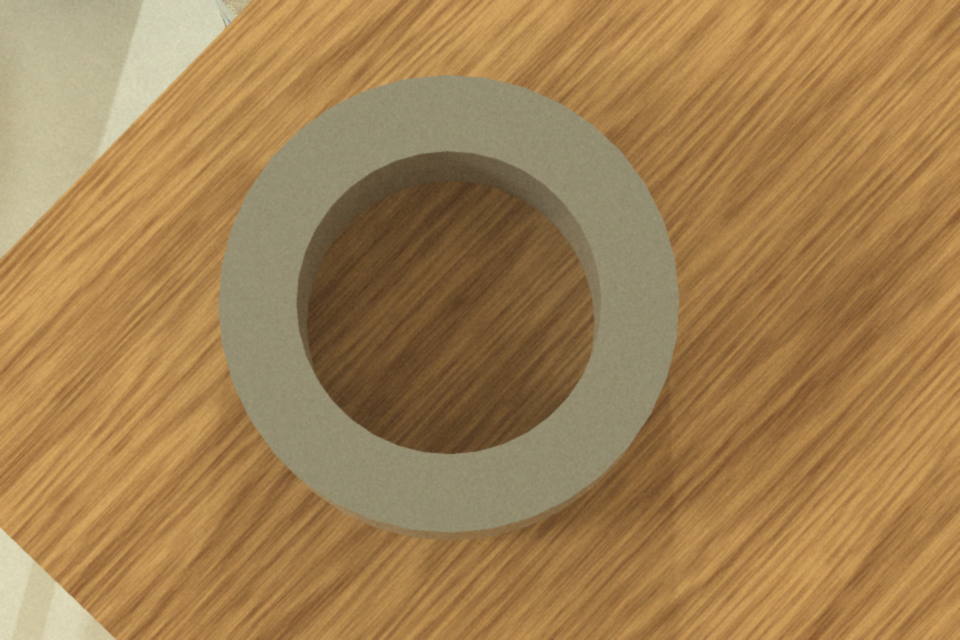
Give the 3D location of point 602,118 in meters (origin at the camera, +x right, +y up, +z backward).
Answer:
(0.033, 0.054, -0.834)

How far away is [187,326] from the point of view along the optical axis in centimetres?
82.8

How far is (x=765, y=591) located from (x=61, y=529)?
185 millimetres

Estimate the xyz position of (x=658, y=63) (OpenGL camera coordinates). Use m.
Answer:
(0.048, 0.068, -0.836)

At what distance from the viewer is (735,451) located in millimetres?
824

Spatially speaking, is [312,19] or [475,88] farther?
[312,19]

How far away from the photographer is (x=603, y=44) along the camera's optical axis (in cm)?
83.6

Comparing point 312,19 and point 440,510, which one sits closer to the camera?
point 440,510

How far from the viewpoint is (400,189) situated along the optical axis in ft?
2.726

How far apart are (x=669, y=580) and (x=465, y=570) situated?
0.175ft

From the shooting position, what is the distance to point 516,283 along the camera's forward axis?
829mm

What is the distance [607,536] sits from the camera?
32.35 inches

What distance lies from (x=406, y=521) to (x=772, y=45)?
168 mm

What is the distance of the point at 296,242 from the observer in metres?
0.782

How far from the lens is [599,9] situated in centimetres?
83.7

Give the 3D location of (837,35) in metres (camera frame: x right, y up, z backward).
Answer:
(0.095, 0.076, -0.837)

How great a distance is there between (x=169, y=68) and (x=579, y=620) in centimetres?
48.6

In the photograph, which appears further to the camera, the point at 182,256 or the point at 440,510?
the point at 182,256

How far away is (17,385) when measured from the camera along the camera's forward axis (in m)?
0.826

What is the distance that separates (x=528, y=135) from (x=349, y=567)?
12.6 centimetres

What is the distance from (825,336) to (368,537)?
0.132m
